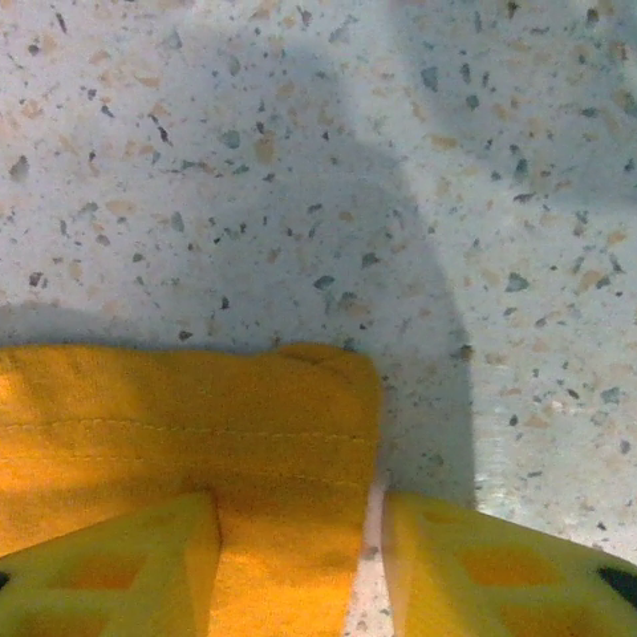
How far apart are the jaw tips and the cloth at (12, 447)? -> 0.051 m
